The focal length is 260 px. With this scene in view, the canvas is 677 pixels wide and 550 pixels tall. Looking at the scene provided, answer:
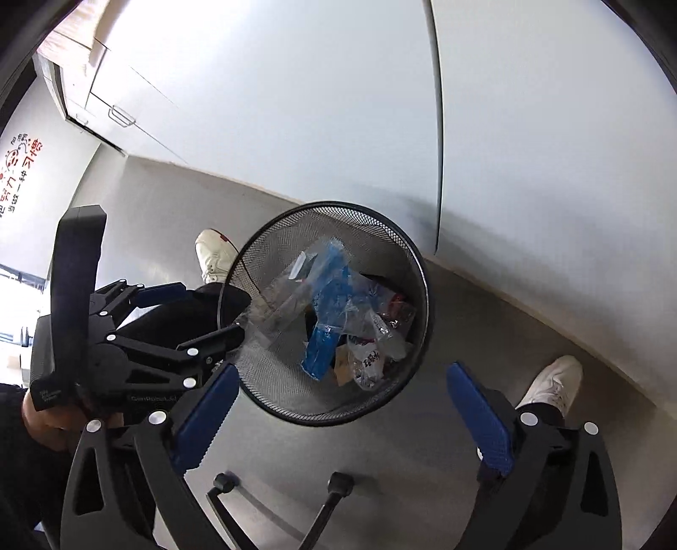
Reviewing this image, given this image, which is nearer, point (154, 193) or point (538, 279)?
point (538, 279)

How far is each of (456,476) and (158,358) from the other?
0.568 metres

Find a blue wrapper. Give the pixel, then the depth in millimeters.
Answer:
(328, 313), 409 millimeters

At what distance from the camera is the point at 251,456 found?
0.550 meters

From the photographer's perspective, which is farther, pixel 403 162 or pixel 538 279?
pixel 538 279

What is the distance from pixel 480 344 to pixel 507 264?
0.209 m

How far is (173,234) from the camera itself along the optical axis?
805mm

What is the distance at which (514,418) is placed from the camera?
6.3cm

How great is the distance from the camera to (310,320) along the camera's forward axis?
0.455 m

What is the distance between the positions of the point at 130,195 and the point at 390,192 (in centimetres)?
156.0

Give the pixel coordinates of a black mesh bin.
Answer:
[425, 296]

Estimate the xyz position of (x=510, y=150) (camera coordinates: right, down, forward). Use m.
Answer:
(0.119, -0.100, 0.136)

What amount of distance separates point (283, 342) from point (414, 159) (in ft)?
1.160

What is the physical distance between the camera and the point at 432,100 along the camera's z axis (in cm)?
13.6

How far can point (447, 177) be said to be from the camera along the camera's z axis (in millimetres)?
214

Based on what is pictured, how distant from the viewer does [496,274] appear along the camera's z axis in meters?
0.353

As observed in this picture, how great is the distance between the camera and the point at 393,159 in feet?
0.763

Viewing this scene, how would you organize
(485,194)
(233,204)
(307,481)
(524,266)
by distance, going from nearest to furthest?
(485,194)
(524,266)
(307,481)
(233,204)

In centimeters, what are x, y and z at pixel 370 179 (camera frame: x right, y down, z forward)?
(3.6, -13.6, 29.6)
